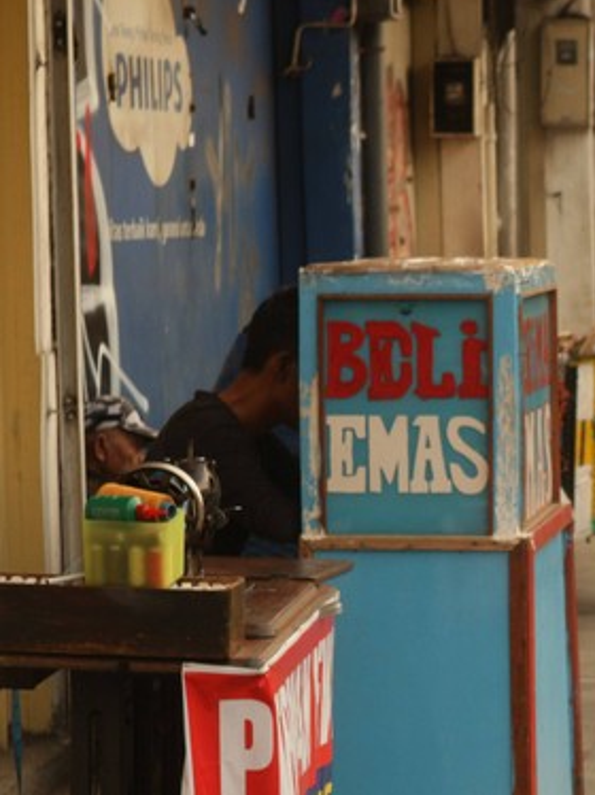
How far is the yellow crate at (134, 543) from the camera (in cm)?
759.1
